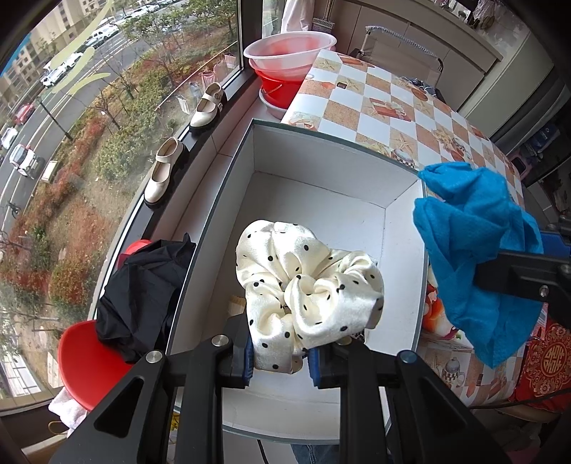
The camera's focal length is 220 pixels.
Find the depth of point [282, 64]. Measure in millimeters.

628 mm

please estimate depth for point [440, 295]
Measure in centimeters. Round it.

8 cm

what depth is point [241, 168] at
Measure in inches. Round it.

9 in

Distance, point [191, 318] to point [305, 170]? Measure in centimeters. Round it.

21 cm

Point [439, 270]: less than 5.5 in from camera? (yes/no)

yes

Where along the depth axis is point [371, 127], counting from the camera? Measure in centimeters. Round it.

34 cm

